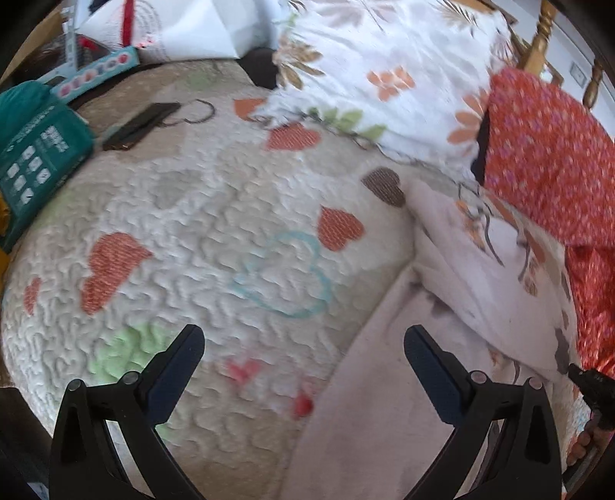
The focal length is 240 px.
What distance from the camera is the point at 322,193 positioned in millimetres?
292

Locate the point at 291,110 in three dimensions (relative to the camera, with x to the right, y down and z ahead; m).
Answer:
(-0.022, -0.255, 0.353)

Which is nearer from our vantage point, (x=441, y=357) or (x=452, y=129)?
(x=441, y=357)

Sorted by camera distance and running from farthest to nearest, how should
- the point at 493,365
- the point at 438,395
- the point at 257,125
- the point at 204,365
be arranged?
the point at 257,125, the point at 493,365, the point at 204,365, the point at 438,395

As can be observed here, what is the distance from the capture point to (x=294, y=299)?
0.21 m

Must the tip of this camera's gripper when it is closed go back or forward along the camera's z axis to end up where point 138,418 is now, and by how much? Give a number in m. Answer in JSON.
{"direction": "back", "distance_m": 0.088}

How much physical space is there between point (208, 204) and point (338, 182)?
17.1 centimetres

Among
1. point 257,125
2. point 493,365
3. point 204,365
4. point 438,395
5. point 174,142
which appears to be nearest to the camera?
point 438,395

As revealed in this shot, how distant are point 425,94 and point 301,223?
1.022 ft

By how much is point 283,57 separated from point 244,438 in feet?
1.82

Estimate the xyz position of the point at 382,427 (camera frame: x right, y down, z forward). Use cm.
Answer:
(6.5, 14.2, 15.3)

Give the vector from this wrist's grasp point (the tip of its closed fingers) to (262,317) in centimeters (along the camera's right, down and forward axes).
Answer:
(-3.5, 1.6, 6.5)

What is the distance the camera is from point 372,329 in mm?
201

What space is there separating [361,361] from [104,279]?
253 millimetres

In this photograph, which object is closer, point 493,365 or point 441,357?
point 441,357

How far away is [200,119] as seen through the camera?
33.0 centimetres

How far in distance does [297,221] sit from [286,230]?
0.02 meters

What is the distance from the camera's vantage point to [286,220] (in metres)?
0.26

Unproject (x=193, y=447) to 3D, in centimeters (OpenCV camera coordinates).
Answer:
(-8.3, 14.2, 12.0)

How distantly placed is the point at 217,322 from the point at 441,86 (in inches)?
18.16

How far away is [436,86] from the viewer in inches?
10.66

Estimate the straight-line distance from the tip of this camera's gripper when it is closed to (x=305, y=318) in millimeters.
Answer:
75

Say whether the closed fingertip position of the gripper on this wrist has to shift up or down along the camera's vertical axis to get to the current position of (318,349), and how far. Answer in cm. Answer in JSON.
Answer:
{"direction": "down", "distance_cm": 4.2}

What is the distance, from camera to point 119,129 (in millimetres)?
279

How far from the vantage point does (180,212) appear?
23.1cm

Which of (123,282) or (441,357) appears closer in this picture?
(441,357)

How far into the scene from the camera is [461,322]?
21.7 centimetres
